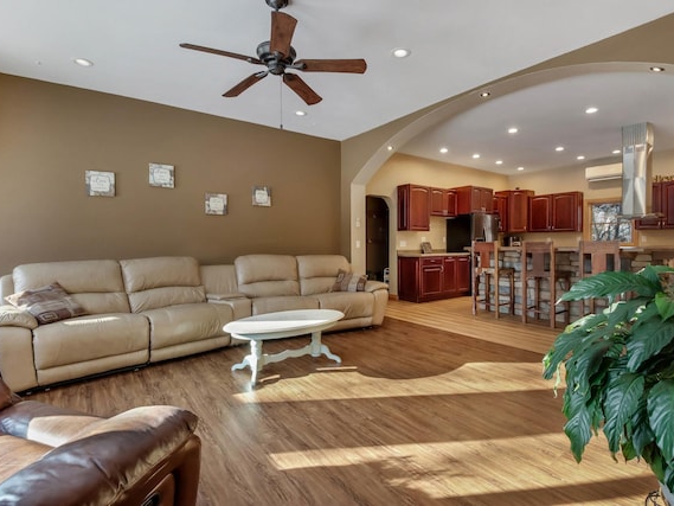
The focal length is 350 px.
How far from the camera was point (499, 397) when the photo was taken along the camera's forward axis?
8.44ft

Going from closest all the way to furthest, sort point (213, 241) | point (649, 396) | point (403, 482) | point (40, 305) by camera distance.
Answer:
point (649, 396) < point (403, 482) < point (40, 305) < point (213, 241)

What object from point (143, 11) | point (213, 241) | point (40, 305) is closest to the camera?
point (143, 11)

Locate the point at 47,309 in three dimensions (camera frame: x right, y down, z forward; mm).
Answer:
(-2506, 494, 3057)

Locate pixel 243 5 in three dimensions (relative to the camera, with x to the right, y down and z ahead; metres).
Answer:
(-0.68, -1.79, 2.52)

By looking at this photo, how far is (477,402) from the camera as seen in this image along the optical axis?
2.50 meters

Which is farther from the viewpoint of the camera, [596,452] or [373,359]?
[373,359]

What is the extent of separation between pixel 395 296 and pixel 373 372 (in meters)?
3.97

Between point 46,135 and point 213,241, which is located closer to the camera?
point 46,135

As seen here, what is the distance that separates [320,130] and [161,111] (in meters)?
2.20

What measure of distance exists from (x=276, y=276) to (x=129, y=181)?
83.9 inches

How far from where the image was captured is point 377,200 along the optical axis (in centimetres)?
761

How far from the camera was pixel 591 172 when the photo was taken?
6558mm

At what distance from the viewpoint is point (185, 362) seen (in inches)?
138

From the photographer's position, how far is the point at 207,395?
2717mm

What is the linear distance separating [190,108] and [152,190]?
46.5 inches

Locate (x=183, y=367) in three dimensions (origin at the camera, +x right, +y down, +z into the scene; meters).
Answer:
(-1.47, 1.10, 3.35)

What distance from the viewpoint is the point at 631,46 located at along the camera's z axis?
2734mm

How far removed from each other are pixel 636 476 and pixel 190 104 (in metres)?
5.26

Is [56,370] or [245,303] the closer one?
[56,370]

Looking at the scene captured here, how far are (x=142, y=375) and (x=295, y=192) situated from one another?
11.0 ft

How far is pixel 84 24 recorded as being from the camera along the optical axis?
2776 millimetres

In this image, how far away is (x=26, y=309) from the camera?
295 centimetres
